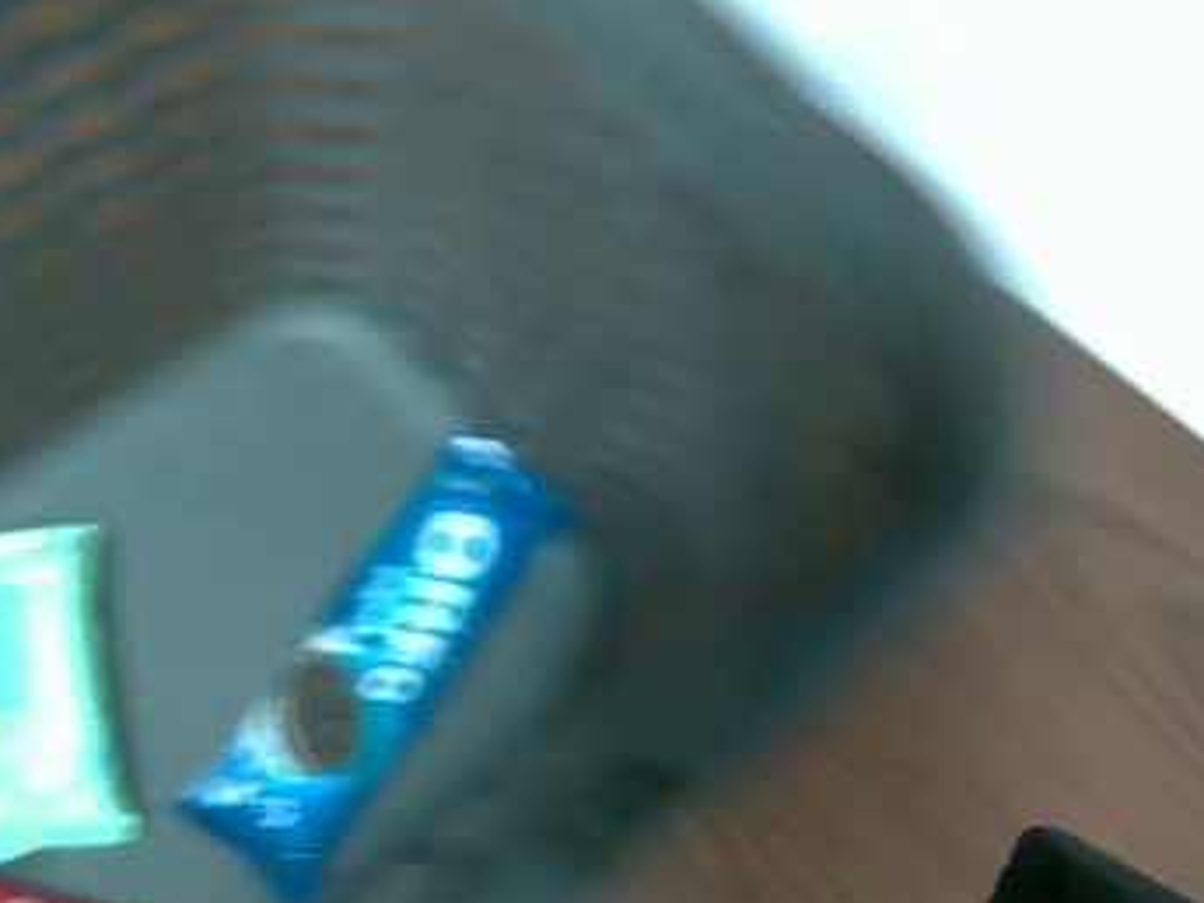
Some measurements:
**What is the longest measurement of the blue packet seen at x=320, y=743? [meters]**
About 0.196 meters

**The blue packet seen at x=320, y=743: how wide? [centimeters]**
About 5.7 centimeters

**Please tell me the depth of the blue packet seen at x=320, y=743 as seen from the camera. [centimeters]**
About 44.3 centimeters

